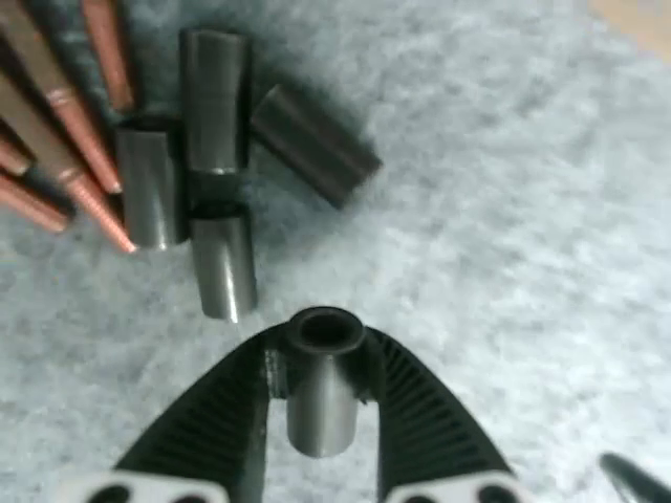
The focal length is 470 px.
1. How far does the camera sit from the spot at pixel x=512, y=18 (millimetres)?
Maybe 116 mm.
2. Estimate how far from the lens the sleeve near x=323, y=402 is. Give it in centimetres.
11.3 cm from the camera.
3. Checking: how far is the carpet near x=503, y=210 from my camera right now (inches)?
I'd estimate 5.5 in.
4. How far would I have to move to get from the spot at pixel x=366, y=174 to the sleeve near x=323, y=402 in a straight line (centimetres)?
roughly 5.9 cm
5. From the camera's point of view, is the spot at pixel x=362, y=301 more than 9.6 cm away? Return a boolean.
True
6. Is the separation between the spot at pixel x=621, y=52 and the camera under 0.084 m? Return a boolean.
False
